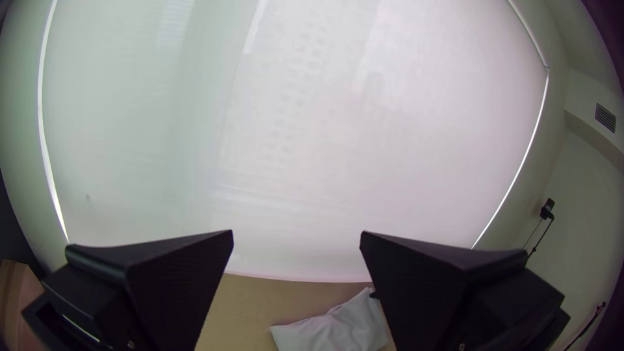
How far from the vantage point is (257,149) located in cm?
47.5

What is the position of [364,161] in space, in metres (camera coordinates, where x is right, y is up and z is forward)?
(0.162, 0.041, 0.532)

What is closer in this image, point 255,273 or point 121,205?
point 121,205

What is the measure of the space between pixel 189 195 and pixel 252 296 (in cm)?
33.0

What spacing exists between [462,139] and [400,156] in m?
0.252

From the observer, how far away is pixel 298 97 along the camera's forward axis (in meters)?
0.432

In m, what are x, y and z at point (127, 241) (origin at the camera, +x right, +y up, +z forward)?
(-0.520, -0.194, 0.523)

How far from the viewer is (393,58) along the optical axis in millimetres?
412

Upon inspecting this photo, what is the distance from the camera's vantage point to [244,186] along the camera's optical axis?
0.516 meters

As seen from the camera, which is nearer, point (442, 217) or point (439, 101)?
point (439, 101)

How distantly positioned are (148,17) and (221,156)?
1.165ft

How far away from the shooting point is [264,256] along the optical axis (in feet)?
2.068

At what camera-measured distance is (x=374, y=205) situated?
0.611 metres

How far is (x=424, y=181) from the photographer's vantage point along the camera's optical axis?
0.599 meters

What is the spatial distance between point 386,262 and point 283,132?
16.20 inches

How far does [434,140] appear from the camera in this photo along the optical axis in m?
0.537

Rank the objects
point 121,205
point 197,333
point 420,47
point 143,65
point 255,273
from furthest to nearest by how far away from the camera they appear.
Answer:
point 255,273
point 121,205
point 420,47
point 143,65
point 197,333

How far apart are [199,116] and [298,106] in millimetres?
204

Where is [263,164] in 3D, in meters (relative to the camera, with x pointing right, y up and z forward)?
(-0.075, 0.030, 0.495)

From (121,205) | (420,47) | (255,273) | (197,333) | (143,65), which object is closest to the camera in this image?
(197,333)

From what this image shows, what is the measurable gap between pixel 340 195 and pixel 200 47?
47.4 centimetres

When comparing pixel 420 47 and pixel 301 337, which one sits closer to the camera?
pixel 420 47

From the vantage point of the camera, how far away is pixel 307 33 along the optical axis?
0.366 metres
